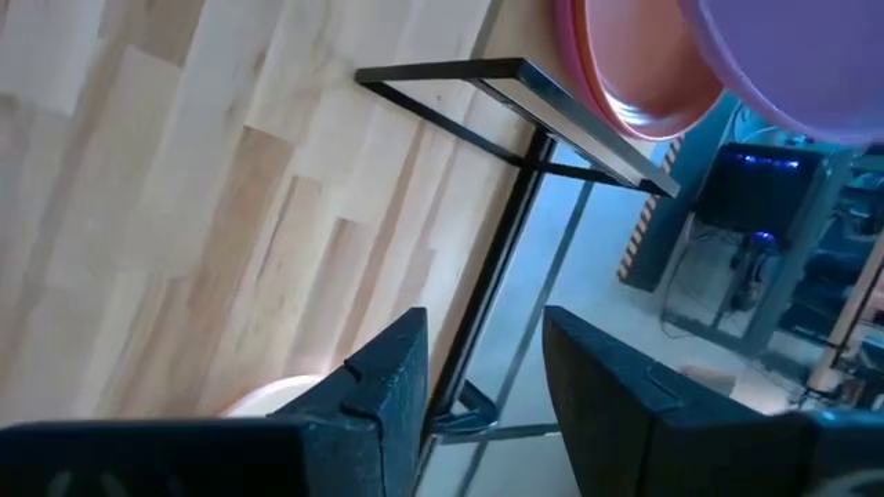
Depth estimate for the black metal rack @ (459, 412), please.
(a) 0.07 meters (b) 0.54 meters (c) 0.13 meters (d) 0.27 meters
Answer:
(b) 0.54 meters
